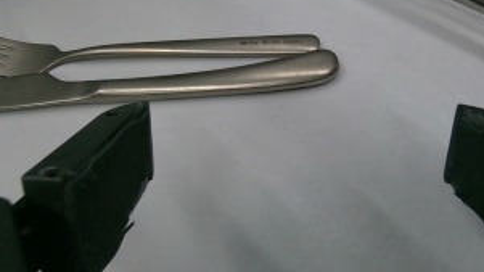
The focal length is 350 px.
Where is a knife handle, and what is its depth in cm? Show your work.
Position in the image: (303, 71)
Edges: (84, 99), (339, 65)
Span in the image = sqrt((339 - 84)**2 + (99 - 65)**2) = 257 px
Real span ~ 11.3 cm
Depth = focal length * real span / span in the image = 350 * 11.3 / 257 = 15.4 cm
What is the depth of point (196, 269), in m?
0.111
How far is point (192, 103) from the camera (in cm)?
15.3
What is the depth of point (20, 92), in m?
0.159
